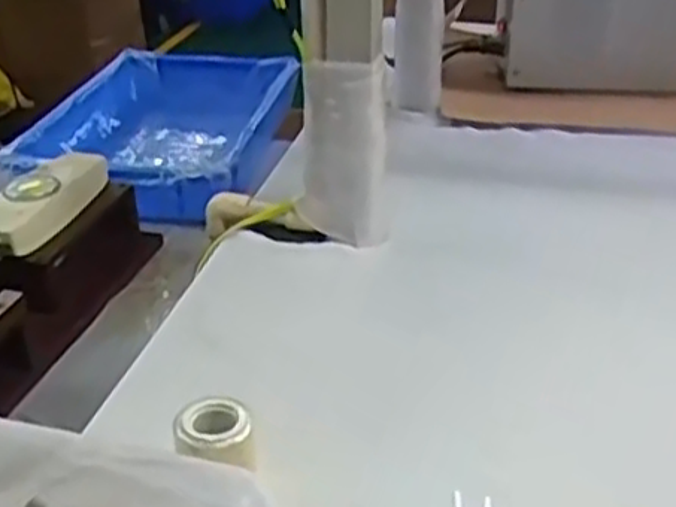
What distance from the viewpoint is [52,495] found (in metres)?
0.515

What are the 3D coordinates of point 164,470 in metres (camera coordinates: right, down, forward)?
(-0.096, 0.121, 0.533)

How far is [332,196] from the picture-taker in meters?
0.861

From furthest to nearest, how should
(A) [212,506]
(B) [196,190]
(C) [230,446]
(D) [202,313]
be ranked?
(B) [196,190] → (D) [202,313] → (C) [230,446] → (A) [212,506]

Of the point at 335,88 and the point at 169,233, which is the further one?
the point at 169,233

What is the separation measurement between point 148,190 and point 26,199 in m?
0.175

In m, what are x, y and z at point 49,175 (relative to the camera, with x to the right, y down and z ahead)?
(-0.302, -0.082, 1.010)

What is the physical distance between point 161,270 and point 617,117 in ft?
2.085

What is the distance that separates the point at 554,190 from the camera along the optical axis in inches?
39.26

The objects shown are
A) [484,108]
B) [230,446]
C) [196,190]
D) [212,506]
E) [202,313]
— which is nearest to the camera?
[212,506]

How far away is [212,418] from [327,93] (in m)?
0.341

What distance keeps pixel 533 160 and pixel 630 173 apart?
10.3cm

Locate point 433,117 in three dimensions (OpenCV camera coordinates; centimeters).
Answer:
(11.4, -16.3, 113.9)

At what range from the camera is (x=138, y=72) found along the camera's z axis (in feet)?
4.824

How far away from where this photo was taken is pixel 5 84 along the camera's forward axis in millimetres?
2628

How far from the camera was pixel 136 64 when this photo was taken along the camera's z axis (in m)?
1.470

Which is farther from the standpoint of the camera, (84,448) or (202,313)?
(202,313)

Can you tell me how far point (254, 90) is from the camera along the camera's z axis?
4.785 ft

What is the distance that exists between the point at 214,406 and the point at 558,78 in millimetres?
881

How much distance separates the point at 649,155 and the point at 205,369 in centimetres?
56.1

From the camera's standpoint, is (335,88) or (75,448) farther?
(335,88)

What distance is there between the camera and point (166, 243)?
3.639 ft

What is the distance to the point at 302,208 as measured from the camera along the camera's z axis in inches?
34.91
